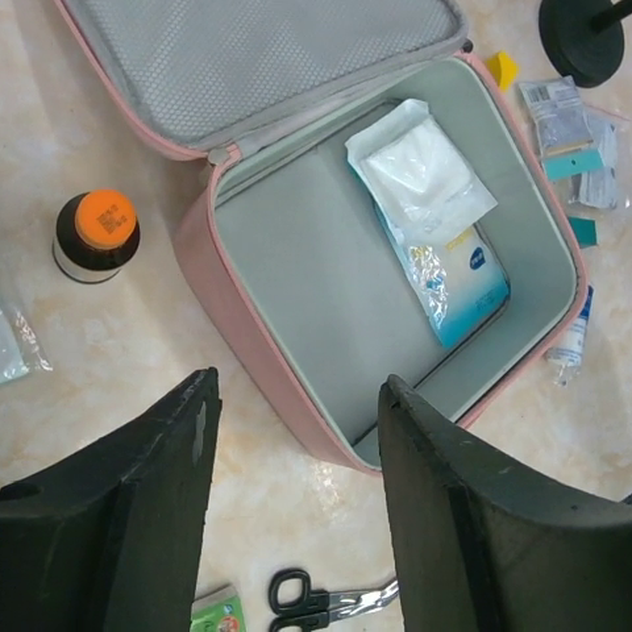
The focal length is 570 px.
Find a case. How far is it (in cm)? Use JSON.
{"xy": [248, 82], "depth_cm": 34.9}
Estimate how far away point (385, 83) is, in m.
0.379
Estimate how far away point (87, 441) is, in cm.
36.3
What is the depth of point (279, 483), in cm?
41.5
